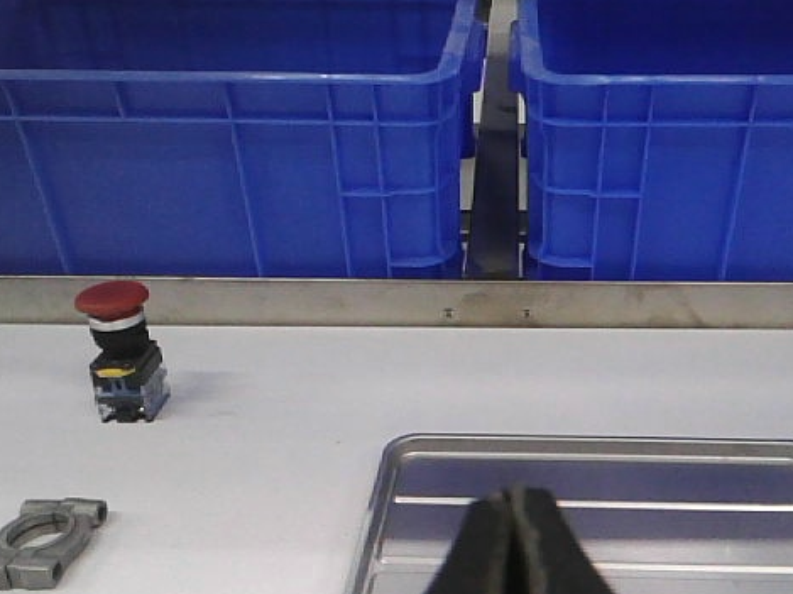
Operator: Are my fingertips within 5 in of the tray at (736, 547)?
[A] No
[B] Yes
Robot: [A] No
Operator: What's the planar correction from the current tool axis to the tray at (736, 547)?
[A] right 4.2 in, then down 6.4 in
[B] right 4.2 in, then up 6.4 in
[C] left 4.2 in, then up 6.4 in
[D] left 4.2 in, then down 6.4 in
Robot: [A] right 4.2 in, then down 6.4 in
